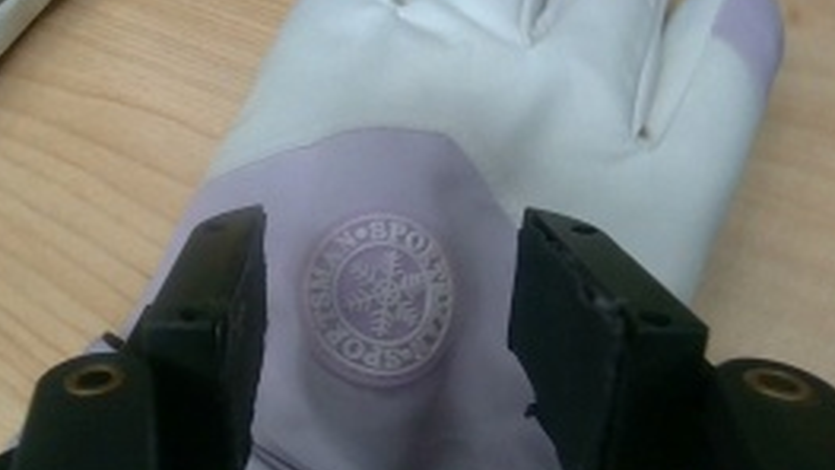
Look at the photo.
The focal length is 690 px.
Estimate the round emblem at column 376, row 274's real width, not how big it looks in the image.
1.2 inches
